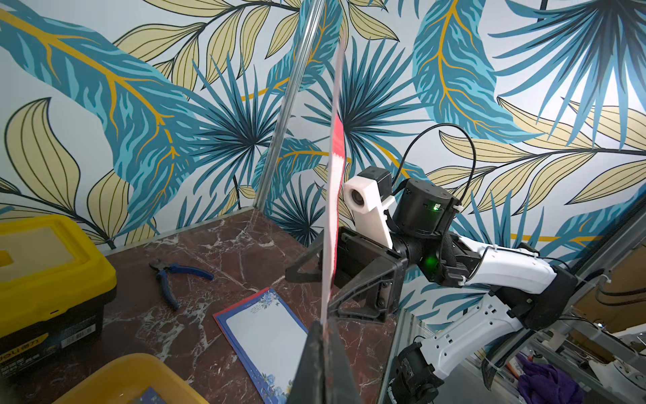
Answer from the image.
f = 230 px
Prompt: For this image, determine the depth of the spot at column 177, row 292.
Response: 21.9 inches

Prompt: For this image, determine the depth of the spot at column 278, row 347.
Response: 21.3 inches

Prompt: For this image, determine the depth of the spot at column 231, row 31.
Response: 23.7 inches

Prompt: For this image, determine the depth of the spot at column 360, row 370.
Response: 22.8 inches

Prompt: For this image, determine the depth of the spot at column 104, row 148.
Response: 19.4 inches

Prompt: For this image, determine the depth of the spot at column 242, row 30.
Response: 24.6 inches

